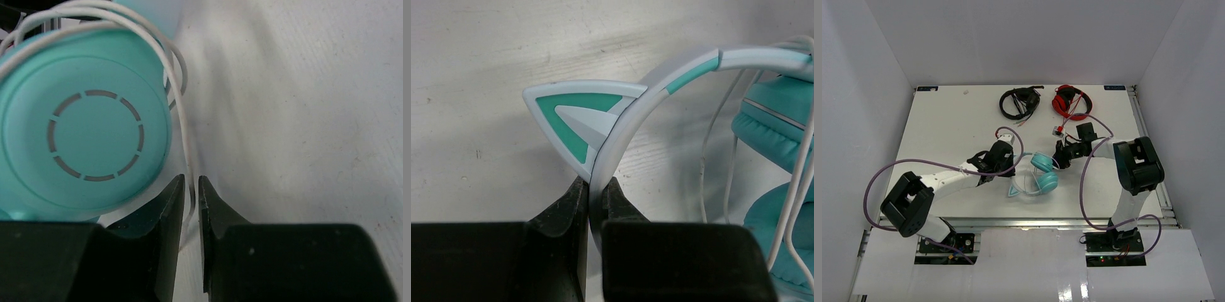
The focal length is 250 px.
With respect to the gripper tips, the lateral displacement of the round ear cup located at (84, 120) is 1.6 inches to the left.
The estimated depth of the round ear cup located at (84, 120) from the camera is 3.9 inches.
